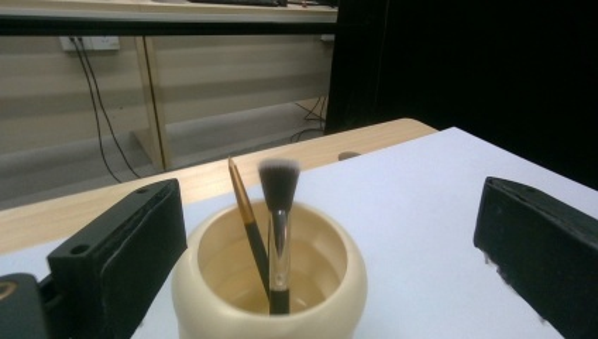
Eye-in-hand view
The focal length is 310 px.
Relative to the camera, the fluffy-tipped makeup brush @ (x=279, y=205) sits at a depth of 17.8 cm.
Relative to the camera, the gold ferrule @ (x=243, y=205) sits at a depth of 18.2 cm.
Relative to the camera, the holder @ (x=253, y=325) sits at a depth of 12.4 cm.
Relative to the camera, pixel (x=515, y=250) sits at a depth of 7.7 cm.
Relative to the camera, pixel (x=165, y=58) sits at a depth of 125.5 cm.
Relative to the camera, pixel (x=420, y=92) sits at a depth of 127.6 cm.
